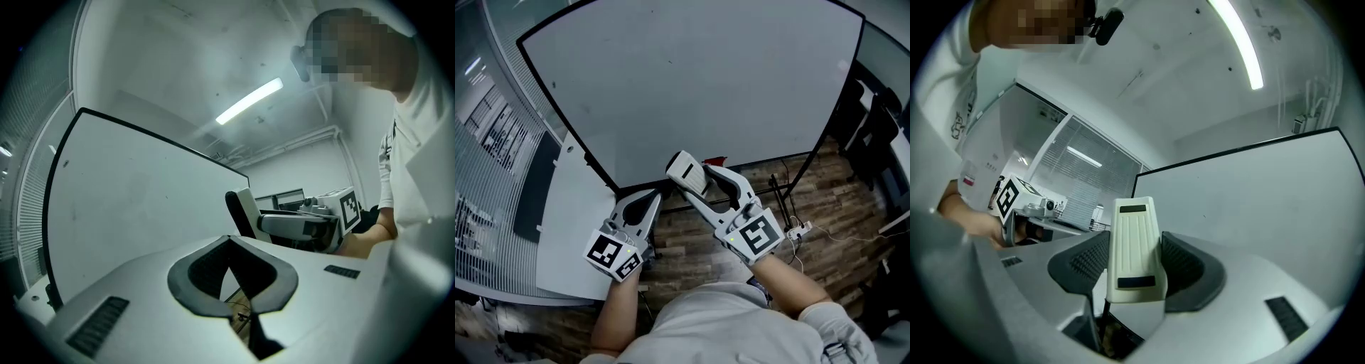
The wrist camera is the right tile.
> distance from camera to the eraser at (1135, 248)?
Options: 0.09 m | 0.21 m | 0.14 m | 0.31 m
0.09 m
> From where this photo was taken, how far away is the spot at (1164, 147)?
Options: 2.47 m | 1.30 m
2.47 m
> I need to know which is nearer the camera, the spot at (1146, 124) or the spot at (1196, 179).
Options: the spot at (1146, 124) | the spot at (1196, 179)
the spot at (1196, 179)
> Hey, which is nearer the camera, the spot at (1119, 215) or the spot at (1105, 177)?
Options: the spot at (1119, 215) | the spot at (1105, 177)
the spot at (1119, 215)
> distance camera the spot at (1154, 251)
Options: 0.35 m | 0.18 m | 0.04 m | 0.09 m
0.09 m
> depth from camera for the spot at (1152, 277)
Options: 0.15 m | 0.07 m
0.07 m
> How far are the eraser at (1135, 248) and the spot at (1146, 124) from each other?
Options: 2.39 m | 0.68 m | 1.27 m
2.39 m
